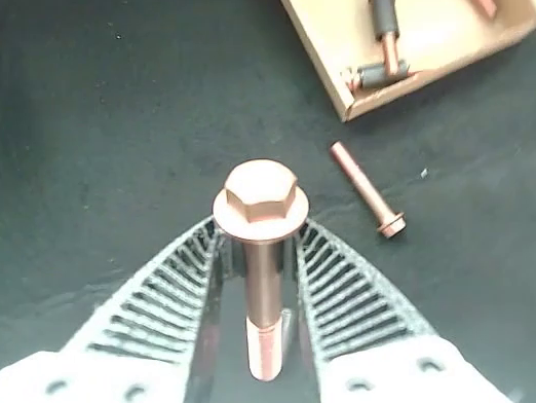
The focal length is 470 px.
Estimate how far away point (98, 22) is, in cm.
33.5
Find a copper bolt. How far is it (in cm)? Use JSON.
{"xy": [258, 269], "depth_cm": 11.8}
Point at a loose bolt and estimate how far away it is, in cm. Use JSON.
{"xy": [366, 190], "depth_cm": 31.3}
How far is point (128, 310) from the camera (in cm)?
8.7
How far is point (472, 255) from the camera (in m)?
0.317
